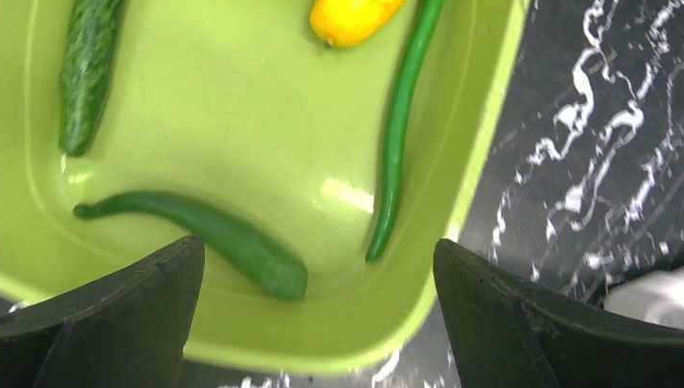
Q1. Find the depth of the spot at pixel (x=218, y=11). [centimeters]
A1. 28.2

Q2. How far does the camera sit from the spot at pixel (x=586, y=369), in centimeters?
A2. 6.6

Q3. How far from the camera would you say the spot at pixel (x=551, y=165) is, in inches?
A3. 12.2

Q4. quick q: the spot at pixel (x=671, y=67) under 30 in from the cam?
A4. yes

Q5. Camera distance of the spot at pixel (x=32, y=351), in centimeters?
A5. 6.0

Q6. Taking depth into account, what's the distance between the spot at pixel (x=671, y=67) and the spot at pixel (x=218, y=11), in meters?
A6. 0.338

